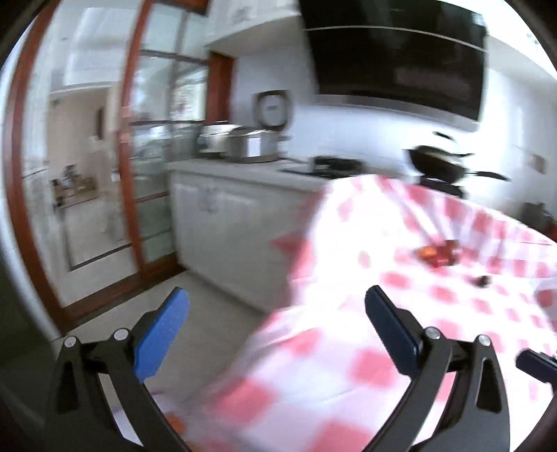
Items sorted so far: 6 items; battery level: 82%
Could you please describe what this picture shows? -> A kitchen with a table covered by a red and white checked cloth, a white counter along the wall, a wood-framed glass door on the left, and black and blue gripper fingers at the bottom edge.
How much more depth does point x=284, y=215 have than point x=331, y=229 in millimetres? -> 486
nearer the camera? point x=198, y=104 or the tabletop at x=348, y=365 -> tabletop at x=348, y=365
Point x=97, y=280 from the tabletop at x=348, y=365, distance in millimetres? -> 1758
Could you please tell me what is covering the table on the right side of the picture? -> A checked tablecloth
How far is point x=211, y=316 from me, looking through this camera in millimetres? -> 1095
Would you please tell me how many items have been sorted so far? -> So far, 6 items have been sorted.
